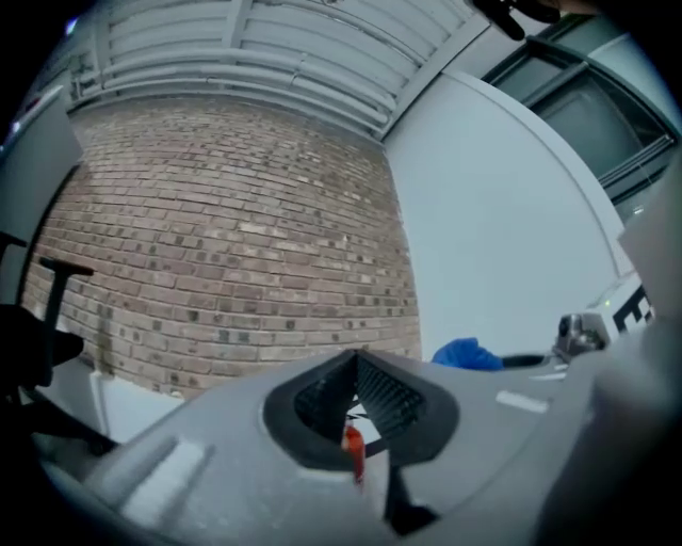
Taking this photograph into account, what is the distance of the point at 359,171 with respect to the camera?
3.679 feet

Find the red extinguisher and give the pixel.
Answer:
[355, 439]

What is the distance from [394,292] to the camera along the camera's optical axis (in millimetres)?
904

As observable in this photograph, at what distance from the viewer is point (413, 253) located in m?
1.05

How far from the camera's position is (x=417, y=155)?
1.08 m

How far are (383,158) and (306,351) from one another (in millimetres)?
1719

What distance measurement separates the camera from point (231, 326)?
0.49 metres

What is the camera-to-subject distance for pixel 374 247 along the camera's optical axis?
0.93 meters

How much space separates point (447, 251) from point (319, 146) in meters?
1.14

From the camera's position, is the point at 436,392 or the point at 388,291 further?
the point at 388,291

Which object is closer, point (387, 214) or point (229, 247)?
point (229, 247)

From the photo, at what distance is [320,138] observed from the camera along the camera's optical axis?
105.3 cm

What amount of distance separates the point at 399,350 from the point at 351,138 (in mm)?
1756

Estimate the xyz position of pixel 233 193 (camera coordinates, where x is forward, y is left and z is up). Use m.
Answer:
(0.631, 0.540, 0.368)

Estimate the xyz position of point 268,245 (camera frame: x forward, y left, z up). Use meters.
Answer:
(0.649, 0.342, 0.107)

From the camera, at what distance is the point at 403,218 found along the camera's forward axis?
3.865 ft

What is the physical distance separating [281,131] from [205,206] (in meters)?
0.81

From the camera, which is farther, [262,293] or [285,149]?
[285,149]

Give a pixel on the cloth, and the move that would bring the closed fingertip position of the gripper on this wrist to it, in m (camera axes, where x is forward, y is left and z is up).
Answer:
[469,355], offset (0.000, -0.098, -0.021)
